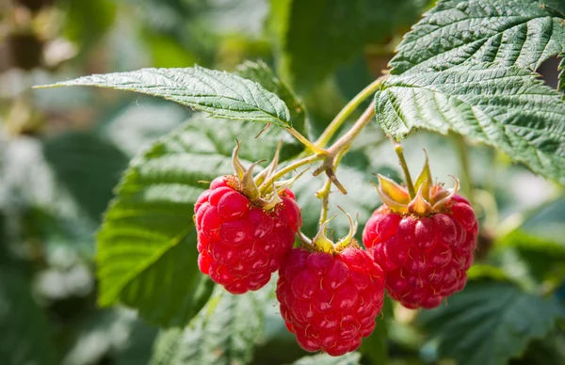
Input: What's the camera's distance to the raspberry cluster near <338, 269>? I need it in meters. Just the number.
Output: 0.174
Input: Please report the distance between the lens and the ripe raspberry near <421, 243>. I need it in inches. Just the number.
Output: 6.9
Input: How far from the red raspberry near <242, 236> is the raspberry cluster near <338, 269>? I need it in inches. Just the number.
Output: 0.7
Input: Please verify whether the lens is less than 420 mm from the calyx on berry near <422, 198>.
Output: yes
